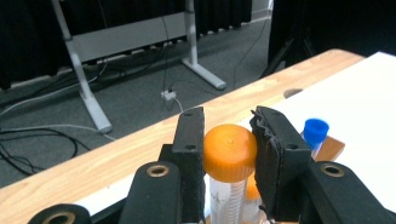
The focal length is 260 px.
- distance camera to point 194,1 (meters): 2.15
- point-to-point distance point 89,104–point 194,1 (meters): 1.22
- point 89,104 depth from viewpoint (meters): 1.52
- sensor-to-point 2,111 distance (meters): 1.58
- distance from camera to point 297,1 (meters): 1.34
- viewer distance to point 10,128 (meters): 1.44
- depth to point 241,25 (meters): 2.60
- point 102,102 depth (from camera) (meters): 1.60
